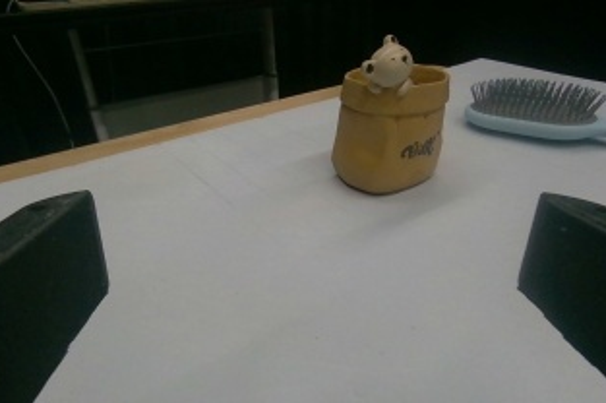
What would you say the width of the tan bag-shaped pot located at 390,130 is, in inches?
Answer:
3 inches.
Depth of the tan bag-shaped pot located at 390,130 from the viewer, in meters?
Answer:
0.29 meters.
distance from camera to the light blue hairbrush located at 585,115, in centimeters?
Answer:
37 centimeters.
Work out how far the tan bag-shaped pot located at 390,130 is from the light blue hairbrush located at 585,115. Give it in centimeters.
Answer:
22 centimeters.
